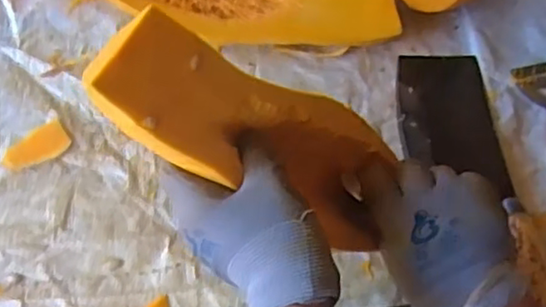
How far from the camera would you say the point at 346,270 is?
1.738 feet

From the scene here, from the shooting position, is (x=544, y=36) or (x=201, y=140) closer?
(x=201, y=140)

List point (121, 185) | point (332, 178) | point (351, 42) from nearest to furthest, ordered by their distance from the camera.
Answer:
point (332, 178) < point (121, 185) < point (351, 42)

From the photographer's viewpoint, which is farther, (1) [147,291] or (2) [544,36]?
(2) [544,36]

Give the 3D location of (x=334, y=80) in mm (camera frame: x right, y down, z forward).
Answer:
(61, -73, 636)

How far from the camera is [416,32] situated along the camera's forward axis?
2.243 ft

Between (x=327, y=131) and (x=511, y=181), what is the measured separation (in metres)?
0.216

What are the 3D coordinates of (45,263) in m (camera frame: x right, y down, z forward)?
(-0.189, 0.091, 0.530)

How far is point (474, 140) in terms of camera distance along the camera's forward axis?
1.996ft

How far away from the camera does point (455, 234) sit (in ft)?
1.452

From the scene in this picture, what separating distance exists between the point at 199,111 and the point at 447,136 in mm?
301

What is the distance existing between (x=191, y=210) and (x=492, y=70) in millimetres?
397

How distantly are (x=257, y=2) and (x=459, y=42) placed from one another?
0.220m

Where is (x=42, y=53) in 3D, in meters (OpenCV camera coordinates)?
(-0.232, -0.101, 0.639)

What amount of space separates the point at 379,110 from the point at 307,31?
0.106 meters

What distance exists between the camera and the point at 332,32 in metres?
0.638

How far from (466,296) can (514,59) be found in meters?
0.323

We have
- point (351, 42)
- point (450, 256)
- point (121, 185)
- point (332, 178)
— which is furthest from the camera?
point (351, 42)

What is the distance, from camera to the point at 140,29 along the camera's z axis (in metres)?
0.374

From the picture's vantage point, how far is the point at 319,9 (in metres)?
0.635

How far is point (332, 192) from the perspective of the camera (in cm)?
50.0

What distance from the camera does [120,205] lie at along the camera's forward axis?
22.00 inches

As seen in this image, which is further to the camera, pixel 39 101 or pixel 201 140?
pixel 39 101
